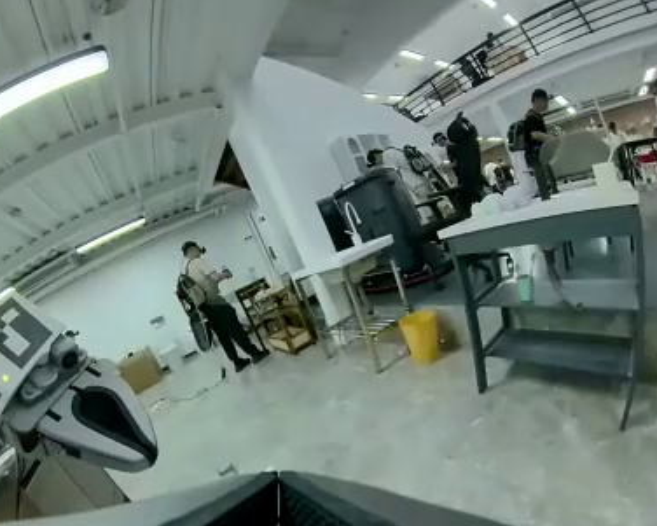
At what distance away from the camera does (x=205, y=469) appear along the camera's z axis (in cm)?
113.0

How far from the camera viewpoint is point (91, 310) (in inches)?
134.95

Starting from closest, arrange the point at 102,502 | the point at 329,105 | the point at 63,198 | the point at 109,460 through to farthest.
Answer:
the point at 109,460
the point at 102,502
the point at 63,198
the point at 329,105

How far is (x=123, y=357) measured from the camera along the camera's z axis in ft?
11.591

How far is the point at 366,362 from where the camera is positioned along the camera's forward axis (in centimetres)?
188.8

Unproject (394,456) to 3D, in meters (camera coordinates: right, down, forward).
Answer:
(0.312, 0.778, 0.916)

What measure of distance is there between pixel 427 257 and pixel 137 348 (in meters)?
4.640

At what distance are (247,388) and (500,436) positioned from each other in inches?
79.72

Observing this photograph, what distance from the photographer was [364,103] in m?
4.627

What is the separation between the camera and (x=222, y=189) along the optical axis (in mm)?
4801

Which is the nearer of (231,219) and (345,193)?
(345,193)

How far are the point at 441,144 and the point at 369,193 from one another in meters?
3.828

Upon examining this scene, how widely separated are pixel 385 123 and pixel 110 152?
419.6 cm

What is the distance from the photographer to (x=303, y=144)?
11.792 feet

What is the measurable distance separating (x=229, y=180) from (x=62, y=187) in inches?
102.30

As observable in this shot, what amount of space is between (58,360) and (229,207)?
18.003 feet

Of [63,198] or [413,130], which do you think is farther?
[413,130]

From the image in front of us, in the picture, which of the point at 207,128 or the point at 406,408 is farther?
the point at 207,128

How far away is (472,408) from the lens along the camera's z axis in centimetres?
105.9

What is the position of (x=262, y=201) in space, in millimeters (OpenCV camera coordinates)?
(-761, -755, 3211)

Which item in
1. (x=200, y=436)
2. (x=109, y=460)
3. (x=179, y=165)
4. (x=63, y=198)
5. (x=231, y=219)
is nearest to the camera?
(x=109, y=460)

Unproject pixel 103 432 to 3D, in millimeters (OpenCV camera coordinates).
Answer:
(-183, 128, 137)

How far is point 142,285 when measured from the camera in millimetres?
4034
